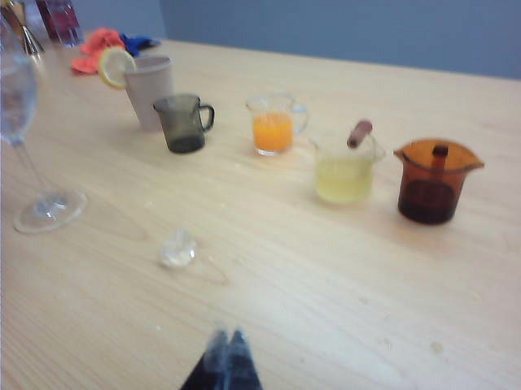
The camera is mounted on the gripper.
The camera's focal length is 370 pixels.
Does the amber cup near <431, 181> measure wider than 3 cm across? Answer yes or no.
Yes.

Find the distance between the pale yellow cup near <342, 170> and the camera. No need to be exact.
36 cm.

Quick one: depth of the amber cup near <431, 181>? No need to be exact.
31 cm.

